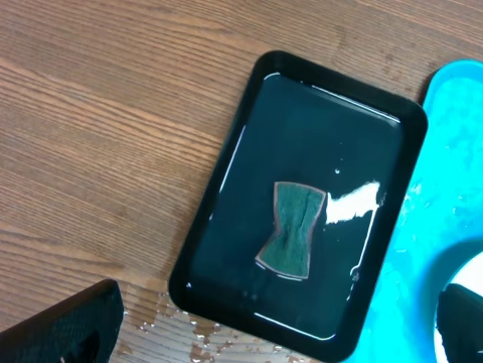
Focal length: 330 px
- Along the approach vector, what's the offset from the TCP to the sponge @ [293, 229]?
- The sponge @ [293, 229]: 20.0 cm.
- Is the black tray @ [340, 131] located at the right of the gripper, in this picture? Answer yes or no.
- Yes
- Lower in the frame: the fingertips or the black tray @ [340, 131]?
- In the frame, the fingertips appear lower than the black tray @ [340, 131].
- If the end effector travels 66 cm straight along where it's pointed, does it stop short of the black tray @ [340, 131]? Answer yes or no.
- No
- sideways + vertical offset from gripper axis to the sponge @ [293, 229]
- To line the gripper up with the sponge @ [293, 229] in its own frame, it should move 1.2 cm to the right and 11.2 cm down.
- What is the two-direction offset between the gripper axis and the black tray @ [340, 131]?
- The in-plane displacement from the gripper axis to the black tray @ [340, 131] amounts to 6.4 cm to the right and 3.6 cm down.
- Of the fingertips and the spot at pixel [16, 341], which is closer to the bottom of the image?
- The spot at pixel [16, 341] is closer to the bottom edge than the fingertips.
